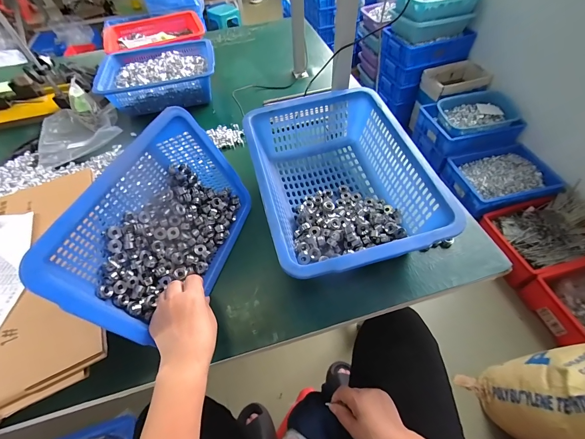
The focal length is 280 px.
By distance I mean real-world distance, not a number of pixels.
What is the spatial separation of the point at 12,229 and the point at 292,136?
1.754 feet

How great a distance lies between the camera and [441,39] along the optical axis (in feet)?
5.346

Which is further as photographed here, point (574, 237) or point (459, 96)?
point (459, 96)

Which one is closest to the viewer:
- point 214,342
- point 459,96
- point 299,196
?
point 214,342

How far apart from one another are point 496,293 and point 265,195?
1116 mm

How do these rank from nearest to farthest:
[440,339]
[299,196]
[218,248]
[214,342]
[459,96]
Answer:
1. [214,342]
2. [218,248]
3. [299,196]
4. [440,339]
5. [459,96]

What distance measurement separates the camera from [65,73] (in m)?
0.887

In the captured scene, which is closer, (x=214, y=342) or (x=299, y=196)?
(x=214, y=342)

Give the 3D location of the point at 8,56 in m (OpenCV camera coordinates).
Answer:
(-1.242, -0.713, 1.223)

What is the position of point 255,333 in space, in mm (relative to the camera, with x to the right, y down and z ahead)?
(-55, 169, 416)

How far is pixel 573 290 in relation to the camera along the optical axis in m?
1.102

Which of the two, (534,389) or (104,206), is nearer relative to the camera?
(104,206)

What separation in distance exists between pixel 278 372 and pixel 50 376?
820mm

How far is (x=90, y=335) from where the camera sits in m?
0.362

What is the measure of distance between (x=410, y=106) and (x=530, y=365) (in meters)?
1.617

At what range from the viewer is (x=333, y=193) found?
1.863 feet

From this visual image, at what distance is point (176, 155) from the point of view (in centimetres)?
49.6

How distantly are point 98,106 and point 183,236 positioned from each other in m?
0.602

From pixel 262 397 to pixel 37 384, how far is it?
0.814 meters

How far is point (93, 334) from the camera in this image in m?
0.362

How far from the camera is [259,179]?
0.451 meters

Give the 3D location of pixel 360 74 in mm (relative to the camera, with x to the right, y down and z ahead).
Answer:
(538, -1143, 2203)

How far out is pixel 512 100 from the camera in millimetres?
1494
